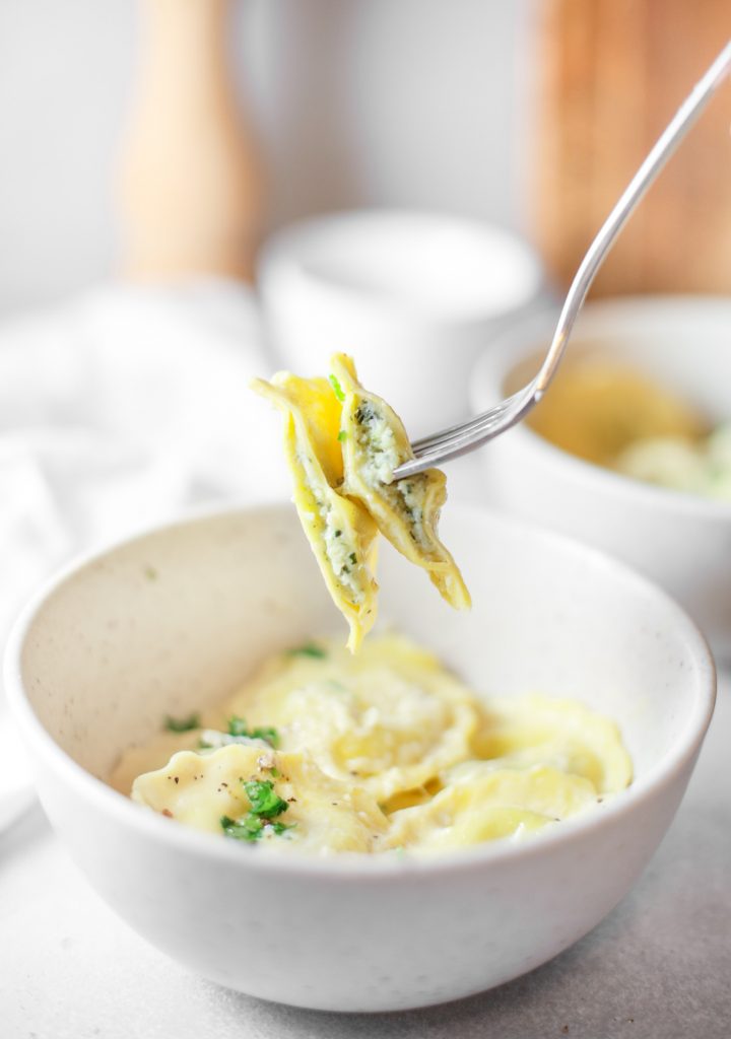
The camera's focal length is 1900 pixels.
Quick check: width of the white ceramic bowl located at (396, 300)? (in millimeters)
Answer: 89 mm
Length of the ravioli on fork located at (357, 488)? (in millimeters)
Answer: 57 mm
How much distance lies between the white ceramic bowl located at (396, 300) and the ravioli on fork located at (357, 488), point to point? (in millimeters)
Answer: 285 mm
